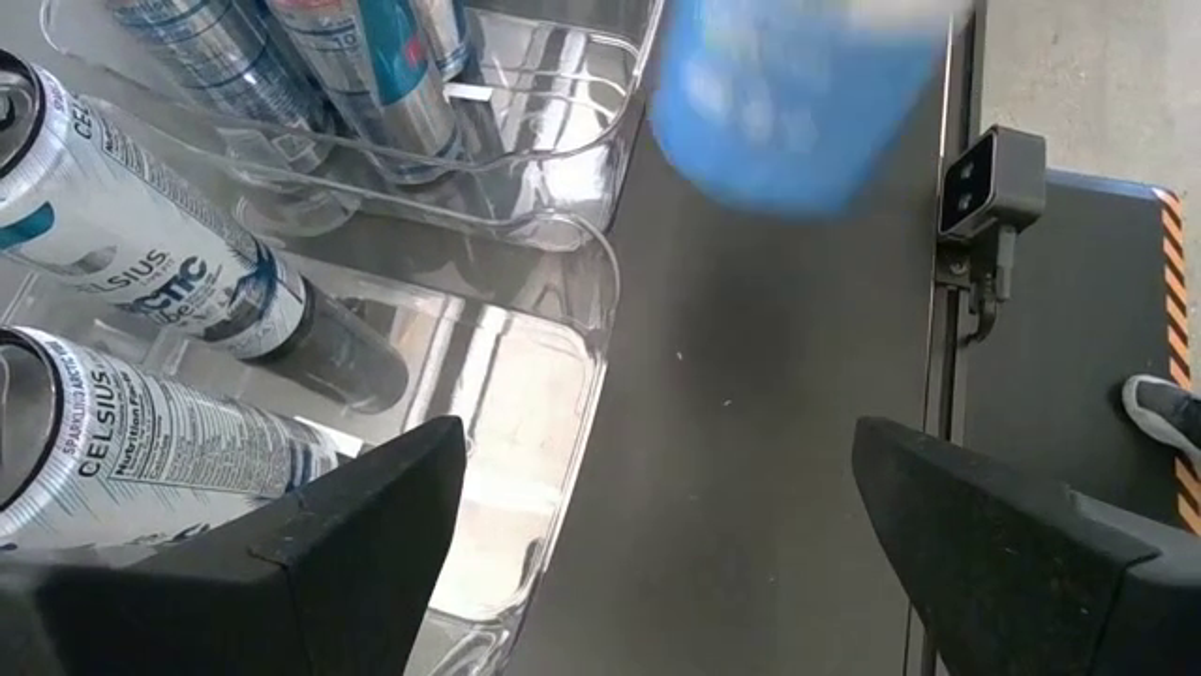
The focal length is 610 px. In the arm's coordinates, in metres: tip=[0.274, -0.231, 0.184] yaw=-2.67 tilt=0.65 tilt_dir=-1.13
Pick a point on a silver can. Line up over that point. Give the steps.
Silver can: pixel (207, 36)
Spot straight below the gripper: (621, 505)
Error right in the picture ≈ -0.177 m
Error up in the picture ≈ 0.187 m
Picture right, in the arm's axes = (cos(yaw), sin(yaw)) = (cos(-2.67), sin(-2.67)) = (-0.891, -0.454)
Picture up, in the arm's axes = (-sin(yaw), cos(yaw)) = (0.454, -0.891)
Move = error right × picture right + error up × picture up = -0.177 × (-0.891, -0.454) + 0.187 × (0.454, -0.891) = (0.243, -0.086) m
New position = tip + move = (0.274, -0.231) + (0.243, -0.086) = (0.517, -0.317) m
Distance to move = √(0.243² + (-0.086)²) = 0.258 m
Lined up already (within 0.02 m)? 0.258 ≥ 0.02, so no
